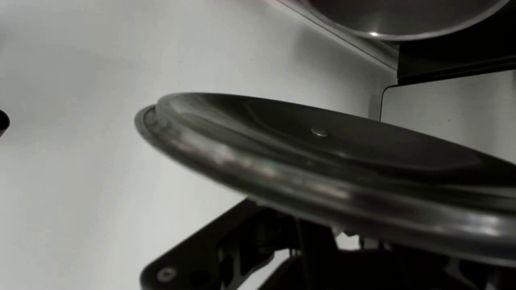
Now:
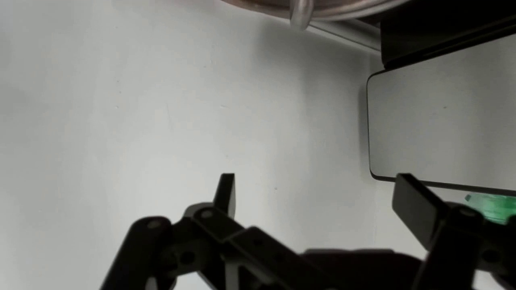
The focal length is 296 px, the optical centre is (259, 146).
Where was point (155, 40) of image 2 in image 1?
[214, 30]
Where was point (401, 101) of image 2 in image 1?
[410, 111]
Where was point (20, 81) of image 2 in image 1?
[100, 48]
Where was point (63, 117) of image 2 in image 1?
[131, 85]
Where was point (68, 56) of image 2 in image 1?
[141, 33]
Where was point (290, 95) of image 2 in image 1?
[315, 94]
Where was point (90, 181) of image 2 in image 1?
[146, 144]
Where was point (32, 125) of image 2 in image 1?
[105, 88]
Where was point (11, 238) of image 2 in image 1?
[76, 184]
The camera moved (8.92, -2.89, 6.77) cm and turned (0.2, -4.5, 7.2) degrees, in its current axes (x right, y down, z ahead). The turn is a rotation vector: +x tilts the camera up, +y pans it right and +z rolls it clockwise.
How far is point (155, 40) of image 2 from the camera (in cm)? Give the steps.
Same point in image 1: (214, 30)
Lens distortion: small
Without the rotation = (214, 30) rotated by (-0.2, 4.5, -7.2) degrees = (224, 37)
Disparity in x = 224 − 155 = 69 px
Pixels from centre = 224 − 259 = -35 px
Depth = (focal length × move right − pixels from centre × move ahead) ÷ disparity = (296 × 8.92 − (-35) × 6.77) ÷ 69 = (2640.32 − (-236.95)) ÷ 69 = 2877.27 ÷ 69 = 41.7 cm
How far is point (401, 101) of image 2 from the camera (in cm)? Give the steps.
Same point in image 1: (410, 111)
Lens distortion: small
Without the rotation = (410, 111) rotated by (-0.2, 4.5, -7.2) degrees = (435, 90)
Disparity in x = 435 − 401 = 34 px
Pixels from centre = 435 − 259 = 176 px
Depth = (focal length × move right − pixels from centre × move ahead) ÷ disparity = (296 × 8.92 − 176 × 6.77) ÷ 34 = (2640.32 − 1191.52) ÷ 34 = 1448.8 ÷ 34 = 42.6 cm
